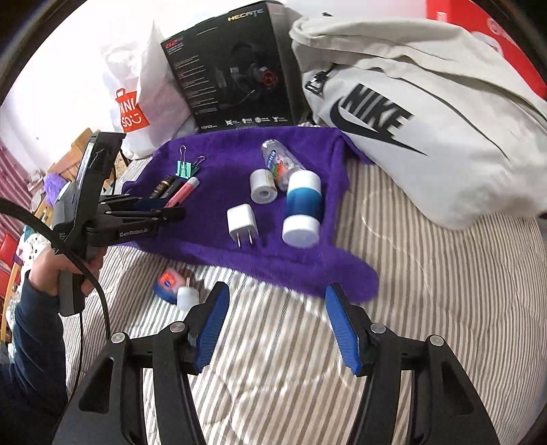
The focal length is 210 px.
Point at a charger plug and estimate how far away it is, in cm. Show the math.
Location: (242, 223)
Edge pixels: (228, 230), (256, 221)
Size in pixels = sqrt((256 - 228)^2 + (230 - 221)^2) = 29 px
True size ≈ 2.9 cm
Distance from the camera = focal length * true size / size in pixels = 210 * 2.9 / 29 = 21.0 cm
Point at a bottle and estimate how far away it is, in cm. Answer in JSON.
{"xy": [282, 163], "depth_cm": 23.4}
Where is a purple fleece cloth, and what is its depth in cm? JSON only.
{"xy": [209, 227], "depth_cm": 24.9}
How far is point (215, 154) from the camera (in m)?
0.328
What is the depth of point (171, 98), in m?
0.314
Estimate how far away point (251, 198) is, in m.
0.259
